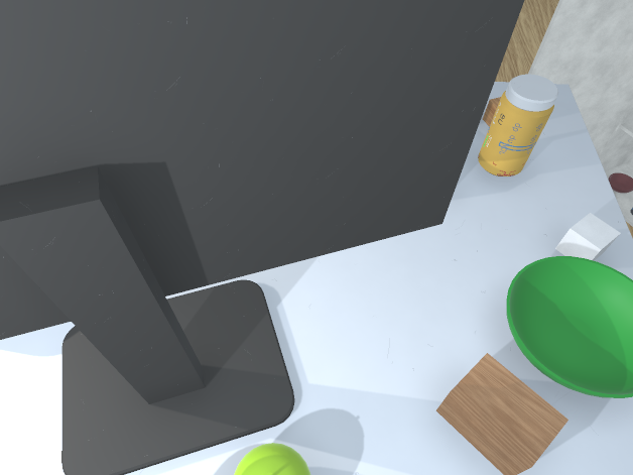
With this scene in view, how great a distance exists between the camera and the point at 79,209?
8.73 inches

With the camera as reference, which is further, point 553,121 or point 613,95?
point 613,95

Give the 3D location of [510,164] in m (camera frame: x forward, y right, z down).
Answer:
(0.608, 0.256, -0.095)

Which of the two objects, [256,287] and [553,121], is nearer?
[256,287]

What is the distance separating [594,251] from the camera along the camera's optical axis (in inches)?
20.25

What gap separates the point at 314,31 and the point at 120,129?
0.11 metres

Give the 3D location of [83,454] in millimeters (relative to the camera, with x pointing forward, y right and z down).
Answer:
(393, -213, 198)

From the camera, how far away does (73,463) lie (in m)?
0.39

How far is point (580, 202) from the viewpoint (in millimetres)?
604

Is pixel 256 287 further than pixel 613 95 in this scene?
No

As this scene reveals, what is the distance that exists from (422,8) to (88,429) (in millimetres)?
435

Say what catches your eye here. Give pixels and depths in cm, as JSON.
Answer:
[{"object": "block", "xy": [501, 417], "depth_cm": 37.7}, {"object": "bowl", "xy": [590, 328], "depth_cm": 48.5}, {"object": "jar", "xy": [517, 124], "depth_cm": 56.1}, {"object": "cube", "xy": [588, 238], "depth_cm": 51.6}]

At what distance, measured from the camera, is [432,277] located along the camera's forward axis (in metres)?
0.53

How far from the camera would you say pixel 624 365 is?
0.45 metres

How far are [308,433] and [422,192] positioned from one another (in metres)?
0.25

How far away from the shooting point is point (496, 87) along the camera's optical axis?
763 mm

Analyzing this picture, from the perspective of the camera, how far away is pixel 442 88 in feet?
0.90

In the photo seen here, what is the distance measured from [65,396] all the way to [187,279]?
21.4 cm
